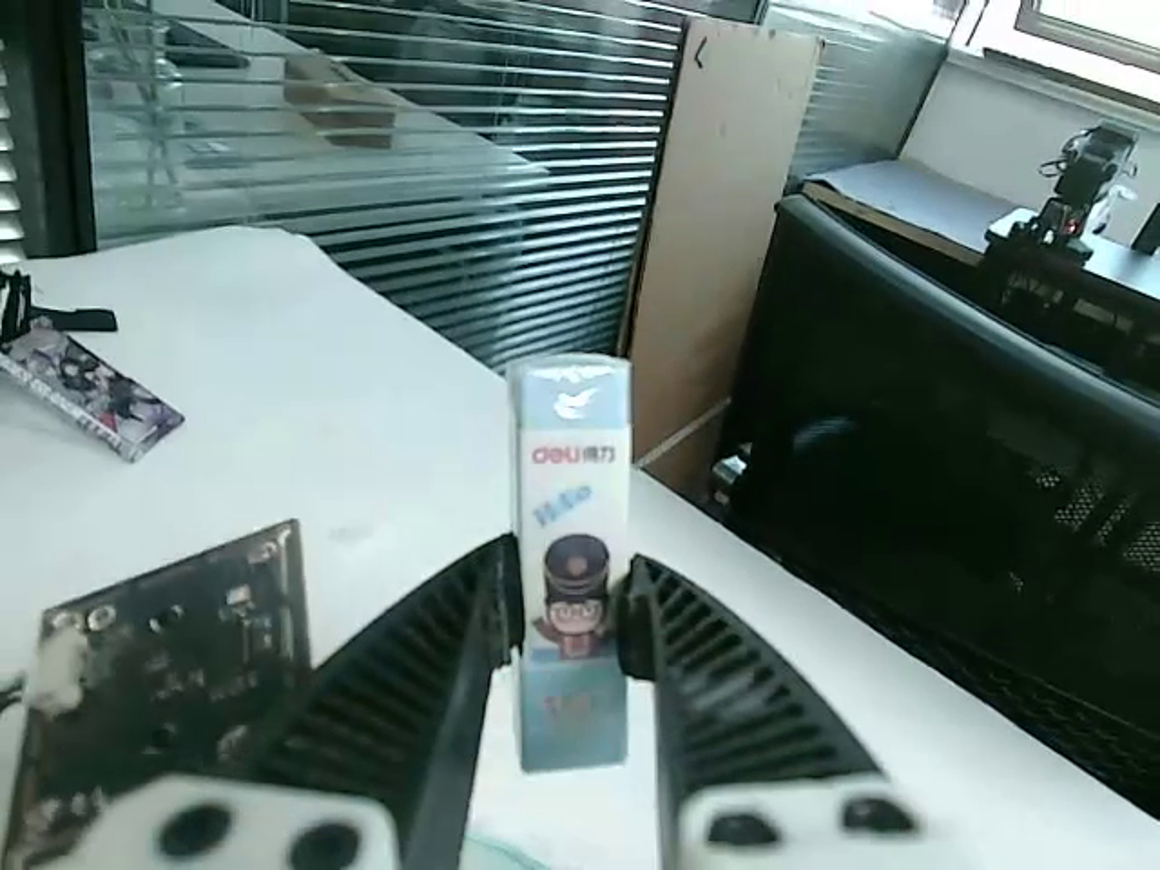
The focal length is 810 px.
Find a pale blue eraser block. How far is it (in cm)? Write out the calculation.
Location: (573, 698)
Opposite edges: (569, 660), (577, 766)
Size in the image = √((577 − 569)² + (766 − 660)²) = 106 px
Actual size ≈ 1.9 cm
Depth = focal length × actual size / size in the image = 810 × 1.9 / 106 = 14.5 cm
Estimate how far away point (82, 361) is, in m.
0.501
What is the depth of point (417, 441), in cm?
55.2
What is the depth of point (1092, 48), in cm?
155.5
